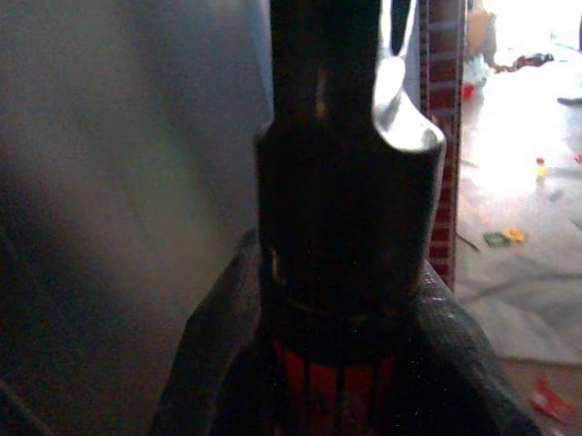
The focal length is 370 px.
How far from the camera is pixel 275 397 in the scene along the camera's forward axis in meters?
0.063

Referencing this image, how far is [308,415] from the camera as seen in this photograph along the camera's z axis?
6.3 centimetres

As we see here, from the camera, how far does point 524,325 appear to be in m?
1.023

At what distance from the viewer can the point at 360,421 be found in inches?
2.49

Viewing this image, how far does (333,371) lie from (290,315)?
11mm

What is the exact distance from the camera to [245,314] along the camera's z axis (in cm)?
6.2

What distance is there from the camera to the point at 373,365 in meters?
0.059

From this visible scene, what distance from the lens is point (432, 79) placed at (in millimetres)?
653

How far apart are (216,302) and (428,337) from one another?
1.42 inches

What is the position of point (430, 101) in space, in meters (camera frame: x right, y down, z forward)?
(0.247, -0.205, 0.673)

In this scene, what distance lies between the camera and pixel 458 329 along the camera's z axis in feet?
0.196

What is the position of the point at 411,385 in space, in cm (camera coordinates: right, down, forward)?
(1.9, 2.8, 6.1)

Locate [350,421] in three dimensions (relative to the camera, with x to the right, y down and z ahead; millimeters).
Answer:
(10, 35, 63)

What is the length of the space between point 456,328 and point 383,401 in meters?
0.018

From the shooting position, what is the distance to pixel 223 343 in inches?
2.30
